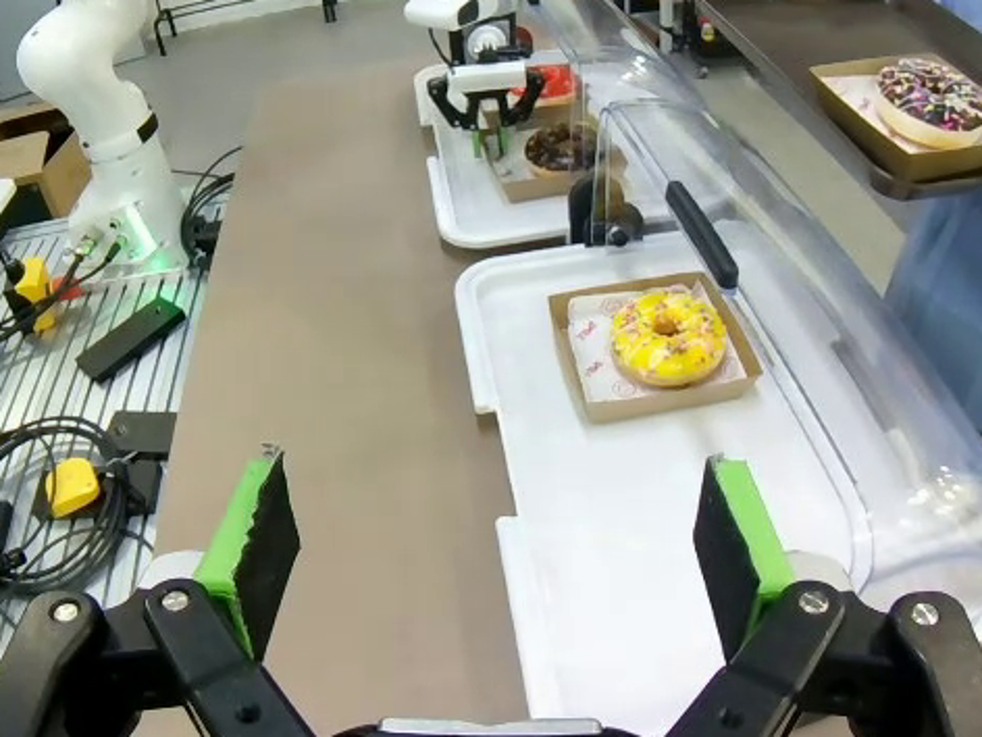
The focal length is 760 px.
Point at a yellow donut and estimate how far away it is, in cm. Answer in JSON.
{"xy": [670, 338], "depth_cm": 57.7}
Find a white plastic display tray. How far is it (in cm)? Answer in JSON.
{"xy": [606, 588], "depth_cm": 44.8}
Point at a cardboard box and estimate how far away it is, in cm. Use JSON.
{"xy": [706, 394], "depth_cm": 54.9}
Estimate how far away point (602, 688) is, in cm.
39.3
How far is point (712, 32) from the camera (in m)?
2.927
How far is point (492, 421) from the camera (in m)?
0.581
